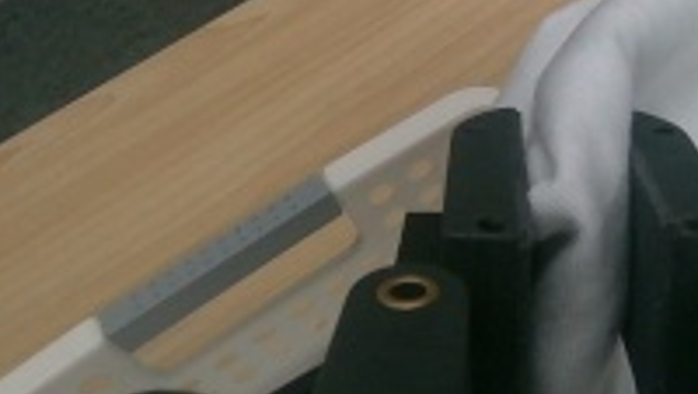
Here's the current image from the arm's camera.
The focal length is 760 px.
What depth does the camera see the point at (x=629, y=40) at? Approx. 10.4 cm
Which sits further from the lens, the point at (x=312, y=33) or the point at (x=493, y=193)? The point at (x=312, y=33)
Quick one: depth of the point at (x=109, y=109)? Approx. 40.4 cm
The point at (x=389, y=350) — depth? Approx. 6.6 cm
How far is the point at (x=661, y=252) from where the picture was taken? Approx. 7.4 cm
Determine the distance from the point at (x=99, y=47) to the point at (x=389, y=350). Approx. 133.3 cm
